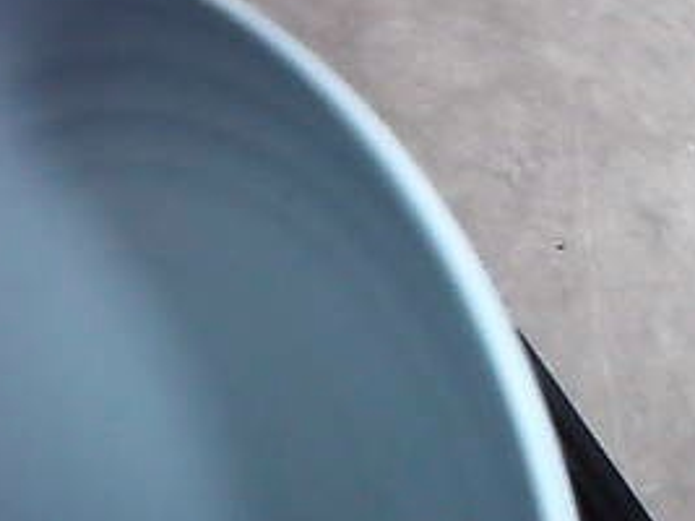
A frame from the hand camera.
[request] Which is closest to the camera between pixel (66, 337) and pixel (555, 134)?
Options: pixel (66, 337) | pixel (555, 134)
[reply] pixel (66, 337)
[request] I'm wondering how far pixel (555, 134) is from pixel (436, 115).
Options: 5.7 cm | 8.3 cm
[reply] 8.3 cm
[request] Is pixel (436, 115) more in the foreground than pixel (240, 358)?
Options: Yes | No
[reply] No
[request] For this image, is pixel (592, 444) less than 67 cm away from the camera?
Options: Yes | No
[reply] Yes
[request] Work out how far pixel (102, 110) is from the camera's viewpoint.
Options: 9.8 cm | 17.0 cm
[reply] 17.0 cm
[request] distance from pixel (232, 287) to pixel (592, 444)?
Options: 9.8 cm | 72.4 cm | 19.0 cm | 37.1 cm
[reply] 19.0 cm
[request] What's the 3D distance pixel (240, 358) to pixel (66, 337)?
Options: 2.9 cm | 1.8 cm
[reply] 2.9 cm
